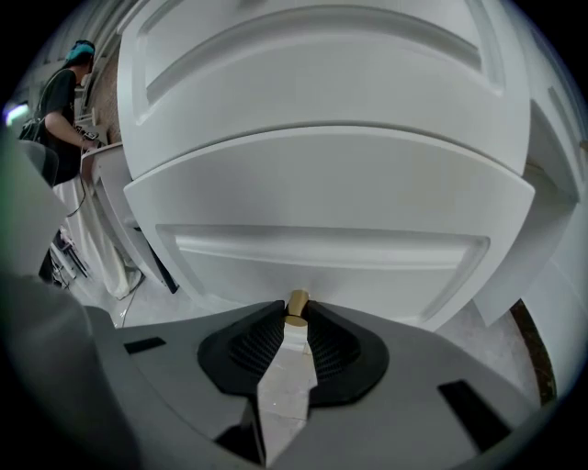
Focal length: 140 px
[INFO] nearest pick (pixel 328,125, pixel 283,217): pixel 328,125
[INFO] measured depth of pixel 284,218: 0.089 metres
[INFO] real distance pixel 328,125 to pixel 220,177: 0.073 metres
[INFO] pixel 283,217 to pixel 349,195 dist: 0.042 metres
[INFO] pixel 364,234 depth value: 0.085 metres
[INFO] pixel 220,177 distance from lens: 0.083 metres
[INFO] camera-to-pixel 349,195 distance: 0.071 metres
